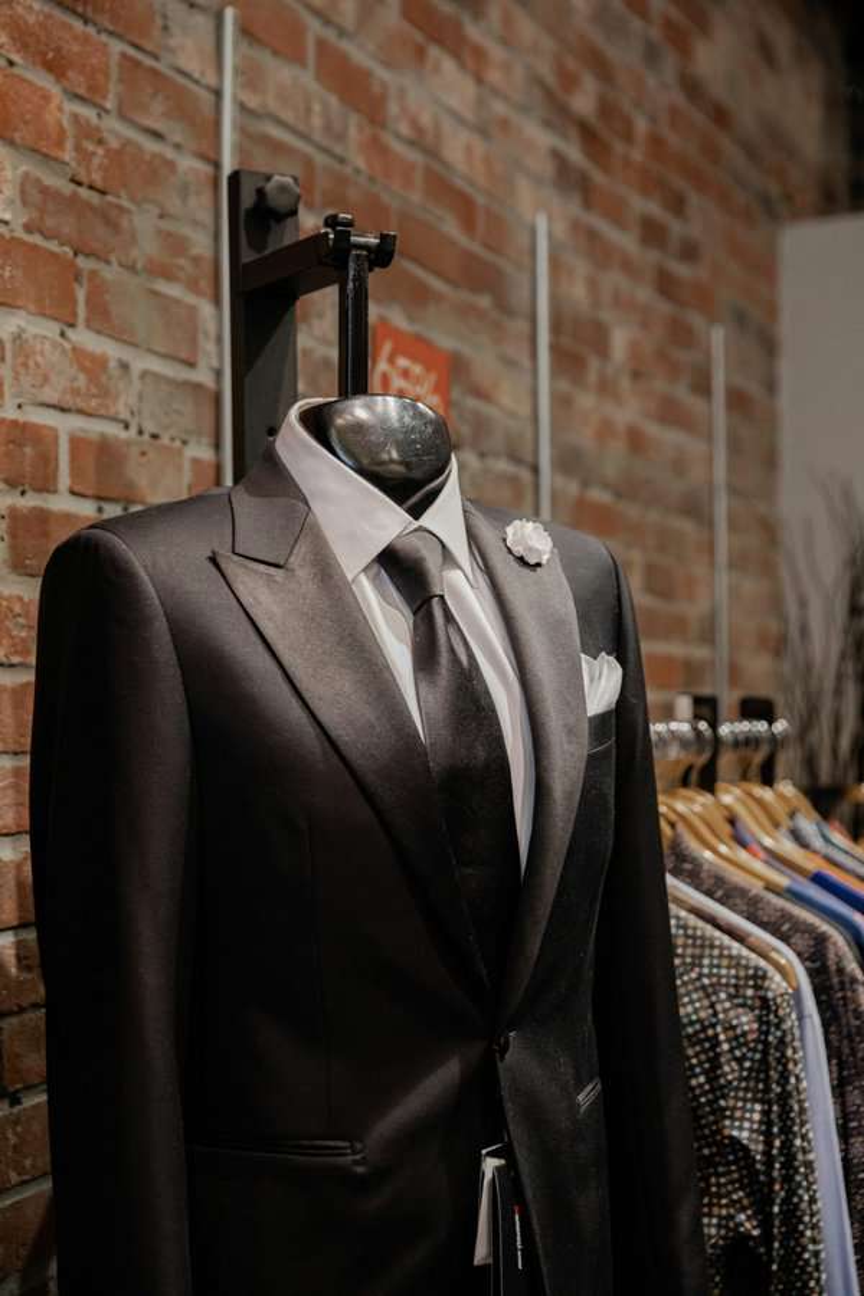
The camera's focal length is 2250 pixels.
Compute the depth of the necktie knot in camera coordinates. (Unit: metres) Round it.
Roughly 1.7 m.
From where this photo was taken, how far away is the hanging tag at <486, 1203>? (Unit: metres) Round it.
Close to 1.6 m.
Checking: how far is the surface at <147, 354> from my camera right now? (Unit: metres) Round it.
Maybe 2.1 m.
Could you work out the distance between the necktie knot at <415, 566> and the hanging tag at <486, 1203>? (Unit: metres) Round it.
I'd say 0.5 m.
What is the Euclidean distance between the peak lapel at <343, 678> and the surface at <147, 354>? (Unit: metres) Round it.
Just about 0.7 m.
